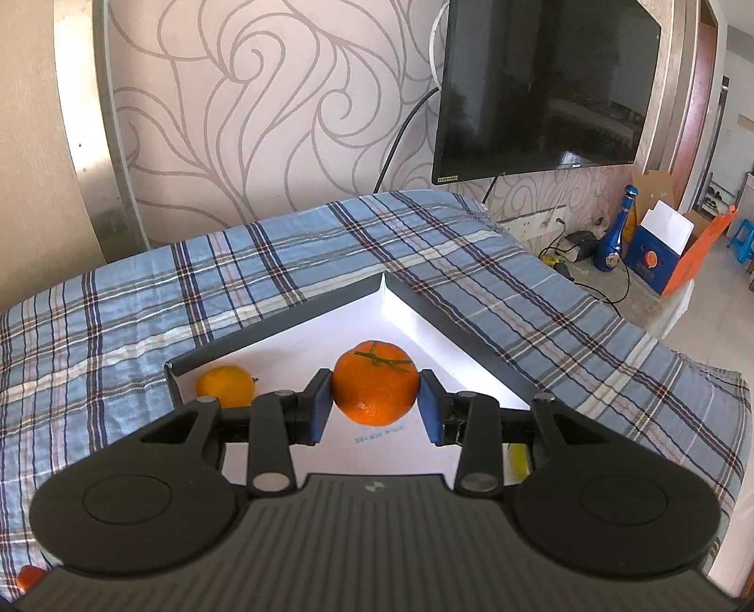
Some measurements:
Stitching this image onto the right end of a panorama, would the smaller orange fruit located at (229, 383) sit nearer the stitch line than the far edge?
yes
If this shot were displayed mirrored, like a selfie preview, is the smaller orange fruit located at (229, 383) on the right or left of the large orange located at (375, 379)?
right
